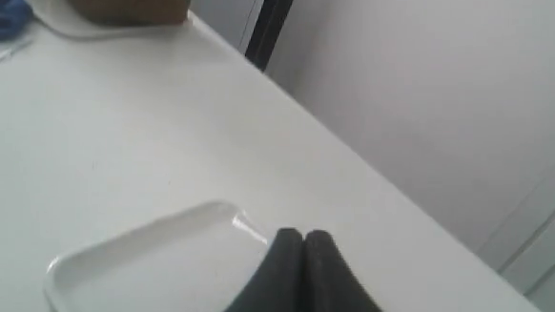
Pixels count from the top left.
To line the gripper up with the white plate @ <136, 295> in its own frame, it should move 12.7 cm to the left and 16.8 cm down.
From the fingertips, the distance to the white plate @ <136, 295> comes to 29.2 cm.
